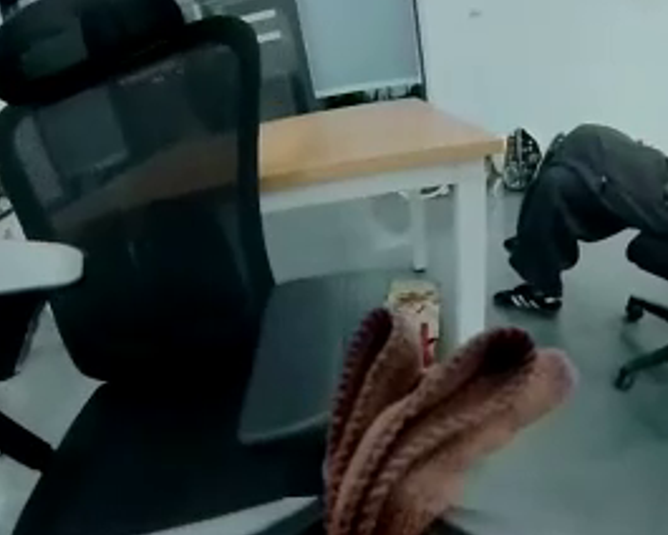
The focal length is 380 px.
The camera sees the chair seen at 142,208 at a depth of 59.2 cm.
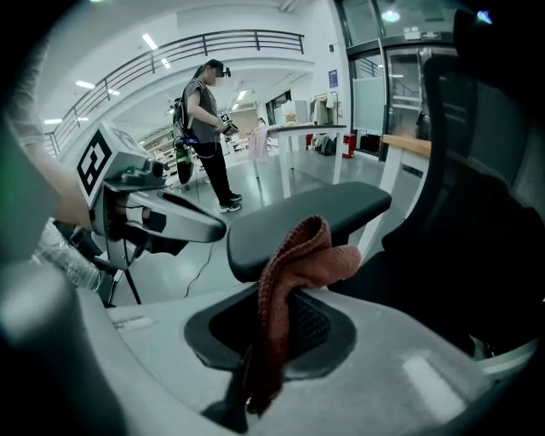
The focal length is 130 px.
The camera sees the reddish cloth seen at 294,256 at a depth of 8.7 cm.
